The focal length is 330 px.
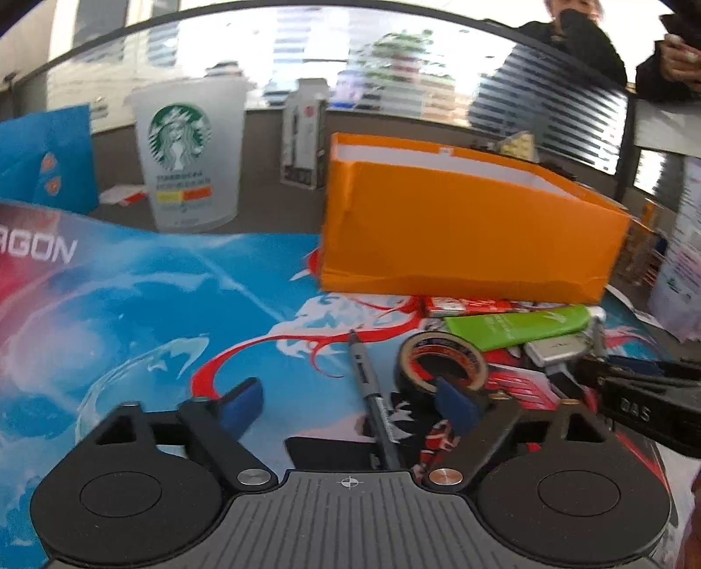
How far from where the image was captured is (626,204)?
0.532 m

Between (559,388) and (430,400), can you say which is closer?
(430,400)

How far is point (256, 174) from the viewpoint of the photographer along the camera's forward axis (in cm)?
53.9

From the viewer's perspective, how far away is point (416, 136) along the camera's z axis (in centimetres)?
51.1

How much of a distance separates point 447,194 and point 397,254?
0.191ft

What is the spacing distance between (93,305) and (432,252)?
0.282 meters

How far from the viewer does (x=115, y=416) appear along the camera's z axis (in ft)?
0.244

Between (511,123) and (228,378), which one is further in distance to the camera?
(511,123)

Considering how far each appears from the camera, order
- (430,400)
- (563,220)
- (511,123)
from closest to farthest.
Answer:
1. (430,400)
2. (563,220)
3. (511,123)

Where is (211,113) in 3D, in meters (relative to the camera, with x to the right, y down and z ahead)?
(-0.145, -0.194, 0.273)

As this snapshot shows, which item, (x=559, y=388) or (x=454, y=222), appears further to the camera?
(x=454, y=222)

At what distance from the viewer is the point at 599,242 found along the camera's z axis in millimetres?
235

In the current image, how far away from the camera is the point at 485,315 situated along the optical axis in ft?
0.760

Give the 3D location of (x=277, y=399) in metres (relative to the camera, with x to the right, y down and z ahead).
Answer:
(-0.041, 0.053, 0.168)

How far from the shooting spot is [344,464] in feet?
0.461

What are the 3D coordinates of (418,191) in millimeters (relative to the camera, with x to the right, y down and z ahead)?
(45, -76, 212)

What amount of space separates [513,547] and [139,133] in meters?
0.413

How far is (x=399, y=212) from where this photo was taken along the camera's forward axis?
221mm

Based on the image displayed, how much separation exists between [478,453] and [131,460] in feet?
0.265

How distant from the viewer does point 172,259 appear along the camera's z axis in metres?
0.283

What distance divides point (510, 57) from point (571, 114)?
174 millimetres

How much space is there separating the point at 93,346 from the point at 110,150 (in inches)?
21.95

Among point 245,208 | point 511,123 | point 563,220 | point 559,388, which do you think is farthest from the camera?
point 511,123
